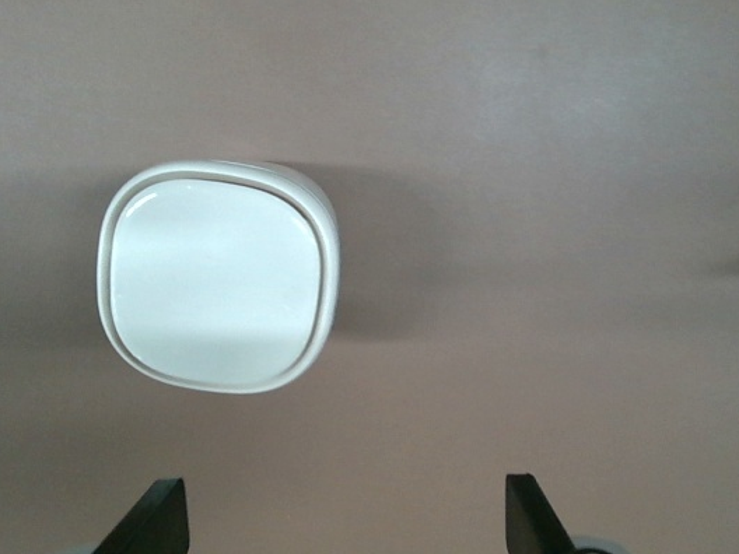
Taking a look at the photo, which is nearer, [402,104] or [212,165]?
[212,165]

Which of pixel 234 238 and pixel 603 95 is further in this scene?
pixel 603 95

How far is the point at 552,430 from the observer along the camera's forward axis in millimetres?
477

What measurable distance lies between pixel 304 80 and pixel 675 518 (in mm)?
520

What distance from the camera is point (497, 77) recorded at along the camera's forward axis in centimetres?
40.4

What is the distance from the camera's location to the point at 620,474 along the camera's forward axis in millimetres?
489

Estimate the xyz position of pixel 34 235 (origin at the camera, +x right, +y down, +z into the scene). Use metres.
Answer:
(-0.264, -0.033, 0.431)

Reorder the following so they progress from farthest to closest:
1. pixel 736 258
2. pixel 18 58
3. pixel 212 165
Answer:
pixel 736 258 > pixel 18 58 > pixel 212 165

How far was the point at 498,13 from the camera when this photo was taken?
15.49 inches

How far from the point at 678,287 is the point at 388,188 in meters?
0.259

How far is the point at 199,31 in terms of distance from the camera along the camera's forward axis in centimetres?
39.6

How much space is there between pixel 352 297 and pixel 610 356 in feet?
0.756

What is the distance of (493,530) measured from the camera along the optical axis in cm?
50.2

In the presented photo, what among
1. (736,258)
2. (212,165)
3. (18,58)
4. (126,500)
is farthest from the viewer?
(126,500)

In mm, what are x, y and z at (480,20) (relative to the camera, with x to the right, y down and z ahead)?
(82, -189, 395)

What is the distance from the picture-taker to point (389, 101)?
16.07 inches

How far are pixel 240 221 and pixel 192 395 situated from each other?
0.233 meters

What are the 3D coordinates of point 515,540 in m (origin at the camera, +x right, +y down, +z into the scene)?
(0.035, 0.063, 0.125)

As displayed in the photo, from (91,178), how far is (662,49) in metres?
0.446

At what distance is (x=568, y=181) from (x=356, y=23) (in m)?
0.202

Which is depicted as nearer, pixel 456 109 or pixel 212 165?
pixel 212 165

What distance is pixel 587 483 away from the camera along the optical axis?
49.1cm

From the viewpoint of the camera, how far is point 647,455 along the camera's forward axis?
48.5cm
